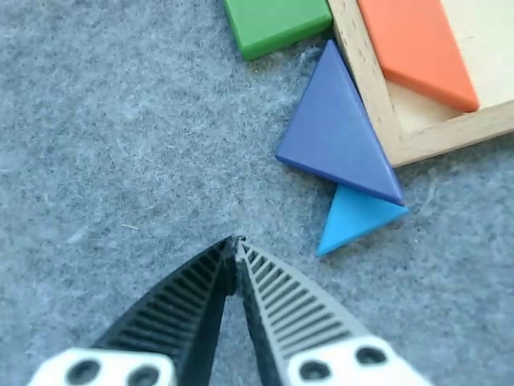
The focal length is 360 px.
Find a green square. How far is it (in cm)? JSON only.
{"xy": [267, 26], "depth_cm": 13.3}
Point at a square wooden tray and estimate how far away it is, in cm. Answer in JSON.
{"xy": [416, 129], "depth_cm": 12.4}
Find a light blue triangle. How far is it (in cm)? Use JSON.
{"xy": [357, 213], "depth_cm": 12.2}
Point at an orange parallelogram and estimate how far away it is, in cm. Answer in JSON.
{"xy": [411, 35], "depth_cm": 12.4}
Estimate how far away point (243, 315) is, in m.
0.133
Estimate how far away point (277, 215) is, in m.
0.136
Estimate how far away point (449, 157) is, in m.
0.128
